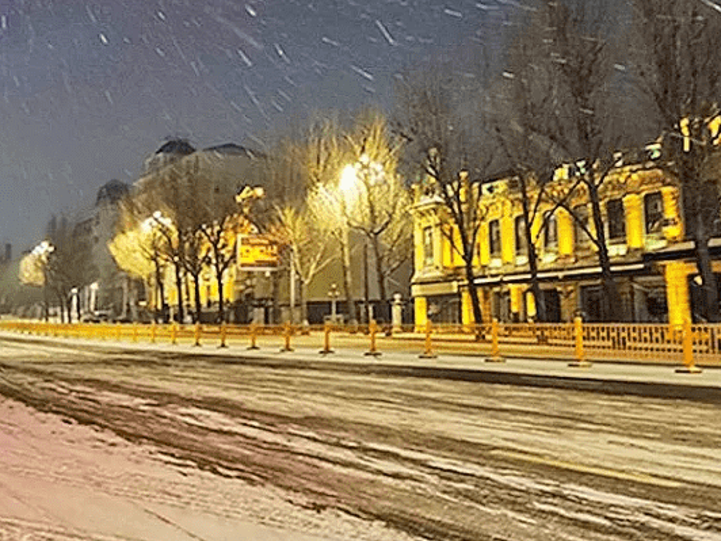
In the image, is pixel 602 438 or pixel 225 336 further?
pixel 225 336

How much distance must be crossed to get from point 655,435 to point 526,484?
3367mm

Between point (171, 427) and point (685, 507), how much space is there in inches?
309

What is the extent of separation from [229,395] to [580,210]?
3326 centimetres

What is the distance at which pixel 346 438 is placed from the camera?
36.5ft

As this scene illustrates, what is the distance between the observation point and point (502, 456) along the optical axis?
9477mm

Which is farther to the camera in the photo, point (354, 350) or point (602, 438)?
point (354, 350)

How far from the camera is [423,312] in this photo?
195 ft

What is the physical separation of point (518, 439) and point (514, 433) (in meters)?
0.58

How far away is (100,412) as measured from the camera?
14.9 metres

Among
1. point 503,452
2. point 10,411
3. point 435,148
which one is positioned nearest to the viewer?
point 503,452

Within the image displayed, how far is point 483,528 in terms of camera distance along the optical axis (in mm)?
6421

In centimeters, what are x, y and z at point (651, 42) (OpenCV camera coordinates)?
(1008, -788, 2928)

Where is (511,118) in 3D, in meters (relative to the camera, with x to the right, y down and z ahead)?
(6.17, -6.18, 35.18)

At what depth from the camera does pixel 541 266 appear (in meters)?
50.4

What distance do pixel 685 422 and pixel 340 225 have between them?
35910mm

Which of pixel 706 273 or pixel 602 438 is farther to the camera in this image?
pixel 706 273

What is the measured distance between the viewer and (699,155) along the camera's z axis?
28870 millimetres

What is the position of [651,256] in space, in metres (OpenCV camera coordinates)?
(14.59, -0.66, 43.14)

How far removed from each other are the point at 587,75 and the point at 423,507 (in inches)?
1092

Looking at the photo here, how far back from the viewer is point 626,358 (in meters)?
25.7

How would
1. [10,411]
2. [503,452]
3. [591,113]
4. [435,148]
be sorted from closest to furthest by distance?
[503,452]
[10,411]
[591,113]
[435,148]

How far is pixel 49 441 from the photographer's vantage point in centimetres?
1164
